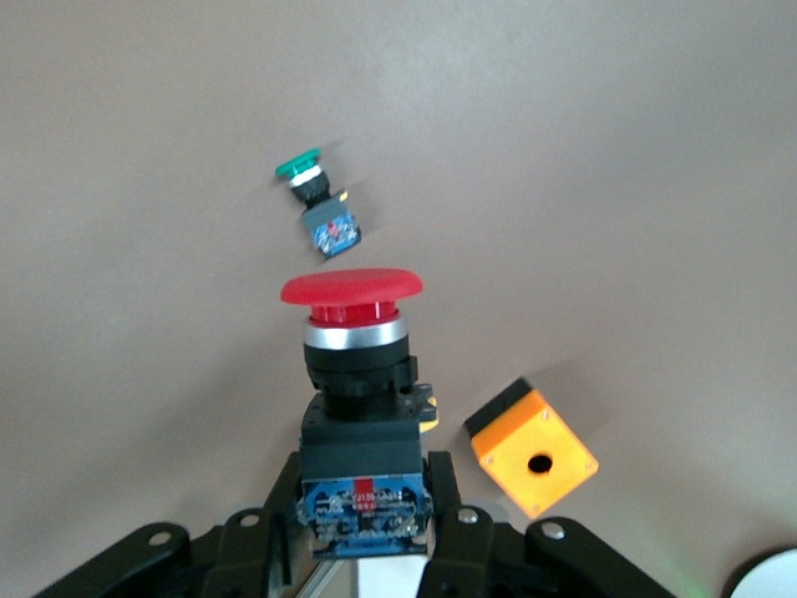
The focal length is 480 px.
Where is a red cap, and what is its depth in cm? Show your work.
Location: (351, 290)
Edges: (288, 302), (415, 294)
Apparent span = √((415 - 288)² + (302 - 294)²) = 127 px
Physical span ≈ 3.4 cm
Depth = focal length · physical span / apparent span = 480 · 3.4 / 127 = 12.9 cm
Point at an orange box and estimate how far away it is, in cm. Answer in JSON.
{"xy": [532, 462], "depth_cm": 40.5}
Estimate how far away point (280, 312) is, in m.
0.409
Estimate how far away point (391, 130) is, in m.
0.380
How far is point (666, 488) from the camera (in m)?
0.489
